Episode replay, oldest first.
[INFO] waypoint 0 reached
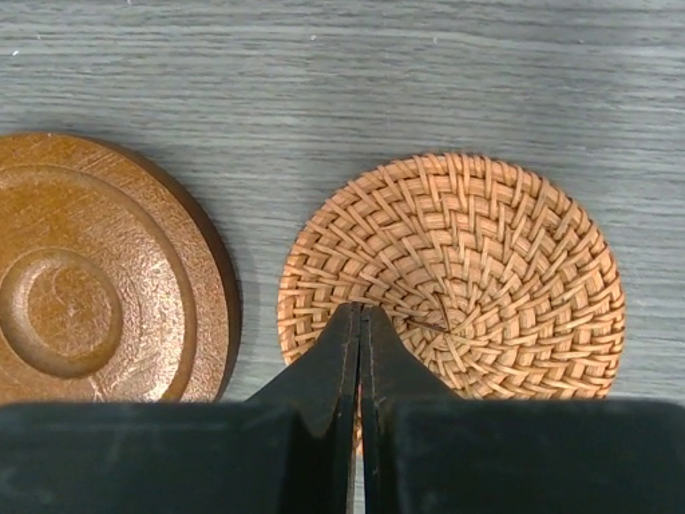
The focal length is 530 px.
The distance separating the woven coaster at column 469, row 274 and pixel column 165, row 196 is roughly 8.8 cm.
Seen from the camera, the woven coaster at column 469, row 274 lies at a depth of 14.4 cm.
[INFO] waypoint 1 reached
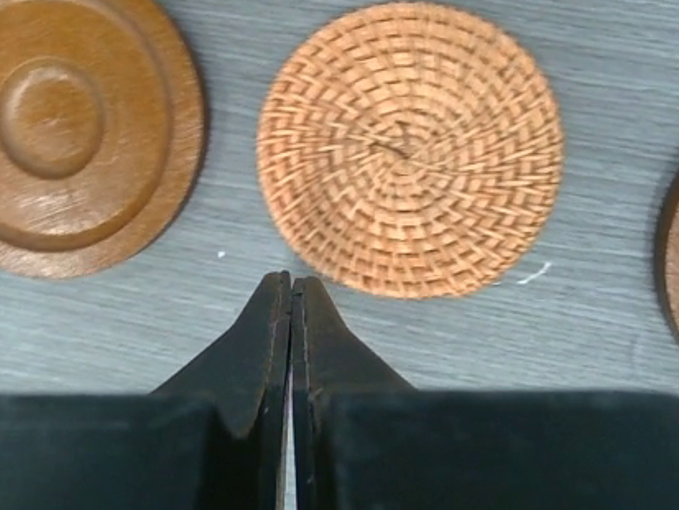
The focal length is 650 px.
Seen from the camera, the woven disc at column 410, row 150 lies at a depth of 21.0 cm.
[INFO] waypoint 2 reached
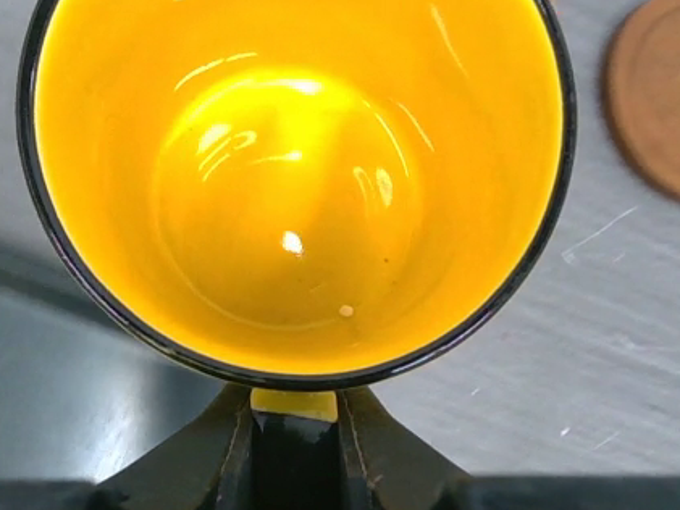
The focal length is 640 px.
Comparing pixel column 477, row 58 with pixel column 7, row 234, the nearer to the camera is pixel column 477, row 58.
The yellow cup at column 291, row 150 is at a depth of 14.2 cm.
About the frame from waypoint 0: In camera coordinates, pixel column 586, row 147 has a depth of 14.0 cm.
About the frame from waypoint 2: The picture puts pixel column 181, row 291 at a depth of 13.1 cm.
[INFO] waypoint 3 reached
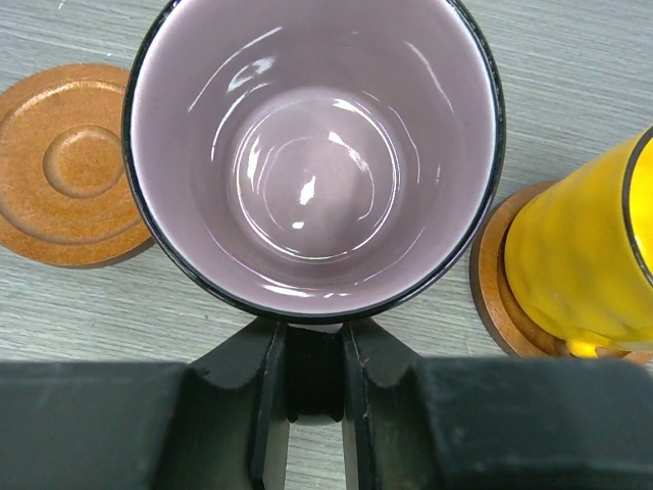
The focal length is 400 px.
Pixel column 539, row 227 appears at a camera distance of 17.6 cm.
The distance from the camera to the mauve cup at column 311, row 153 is 13.4 cm.
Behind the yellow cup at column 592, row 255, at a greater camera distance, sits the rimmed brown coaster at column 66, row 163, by 6.2 cm.
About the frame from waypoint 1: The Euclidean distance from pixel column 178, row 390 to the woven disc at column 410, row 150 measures 14.6 cm.
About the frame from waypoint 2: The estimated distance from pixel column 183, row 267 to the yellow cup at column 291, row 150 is 3.5 cm.
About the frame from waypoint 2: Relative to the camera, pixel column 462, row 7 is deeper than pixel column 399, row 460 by 2.8 cm.
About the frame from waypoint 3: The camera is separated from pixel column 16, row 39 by 22.4 cm.
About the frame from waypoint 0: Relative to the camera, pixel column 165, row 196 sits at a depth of 14.9 cm.
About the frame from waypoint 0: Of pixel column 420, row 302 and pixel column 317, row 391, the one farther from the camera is pixel column 420, row 302.
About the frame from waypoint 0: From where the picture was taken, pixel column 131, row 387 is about 16.3 cm away.
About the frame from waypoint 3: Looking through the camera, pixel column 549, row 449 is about 3.0 cm away.
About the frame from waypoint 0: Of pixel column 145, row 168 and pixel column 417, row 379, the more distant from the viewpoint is pixel column 145, row 168.
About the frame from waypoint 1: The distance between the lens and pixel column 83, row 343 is 23.5 cm.
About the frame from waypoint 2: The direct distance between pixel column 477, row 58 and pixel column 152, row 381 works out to 18.8 cm.
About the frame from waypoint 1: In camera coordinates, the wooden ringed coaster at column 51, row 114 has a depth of 21.5 cm.
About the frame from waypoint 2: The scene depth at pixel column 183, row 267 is 13.9 cm.
